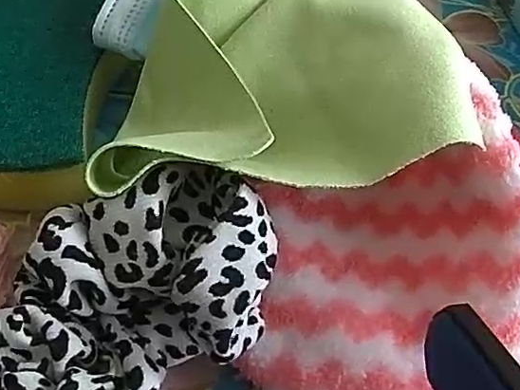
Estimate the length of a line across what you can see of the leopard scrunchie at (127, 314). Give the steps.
True size: about 5.1 cm
Edges: (52, 210), (168, 370)
Size in pixels = sqrt((168 - 52)^2 + (370 - 210)^2) = 198 px
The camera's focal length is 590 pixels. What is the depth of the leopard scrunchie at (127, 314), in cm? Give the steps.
Distance from the camera = focal length * true size / size in pixels = 590 * 5.1 / 198 = 15.2 cm
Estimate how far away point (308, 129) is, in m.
0.158
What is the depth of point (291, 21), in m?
0.181
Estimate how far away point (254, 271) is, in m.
0.131
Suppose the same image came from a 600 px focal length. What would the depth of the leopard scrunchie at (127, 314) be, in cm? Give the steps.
Distance from the camera = focal length * true size / size in pixels = 600 * 5.1 / 198 = 15.5 cm
